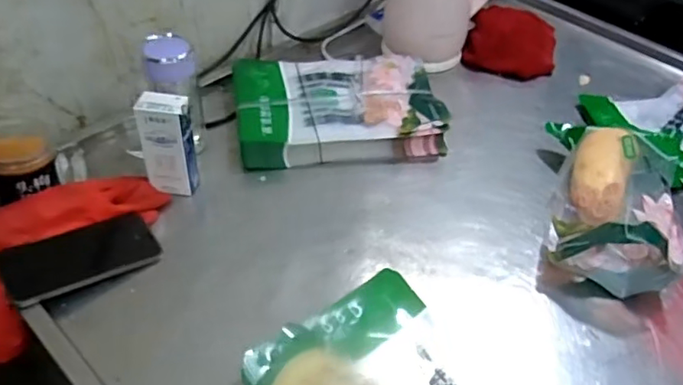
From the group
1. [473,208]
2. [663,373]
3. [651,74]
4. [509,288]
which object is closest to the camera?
[663,373]

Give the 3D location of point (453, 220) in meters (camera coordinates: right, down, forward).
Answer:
(0.147, 0.037, 0.762)

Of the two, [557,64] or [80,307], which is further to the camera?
[557,64]

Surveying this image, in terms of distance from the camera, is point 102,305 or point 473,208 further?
point 473,208

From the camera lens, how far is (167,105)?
691 millimetres

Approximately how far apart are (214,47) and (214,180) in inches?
9.56

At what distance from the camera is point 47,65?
0.773m

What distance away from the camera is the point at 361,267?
27.39 inches

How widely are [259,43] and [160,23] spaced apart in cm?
17.8

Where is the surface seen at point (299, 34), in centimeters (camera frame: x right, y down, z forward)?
(-6.8, -26.1, 97.6)

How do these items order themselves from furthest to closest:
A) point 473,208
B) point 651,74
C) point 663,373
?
1. point 651,74
2. point 473,208
3. point 663,373

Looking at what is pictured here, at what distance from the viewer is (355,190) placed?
2.605ft

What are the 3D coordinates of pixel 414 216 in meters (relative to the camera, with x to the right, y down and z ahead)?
(0.096, 0.031, 0.762)

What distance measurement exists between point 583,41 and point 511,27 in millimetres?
158

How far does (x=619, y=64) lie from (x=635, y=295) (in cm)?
49.3

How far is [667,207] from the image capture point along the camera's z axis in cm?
65.9

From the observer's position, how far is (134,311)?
26.10 inches

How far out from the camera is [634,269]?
689 mm

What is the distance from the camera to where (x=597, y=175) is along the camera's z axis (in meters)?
0.736

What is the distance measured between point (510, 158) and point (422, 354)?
1.189 ft

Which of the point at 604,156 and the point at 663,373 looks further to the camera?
the point at 604,156

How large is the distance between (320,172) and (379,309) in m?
0.249

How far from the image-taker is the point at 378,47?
1.018 m
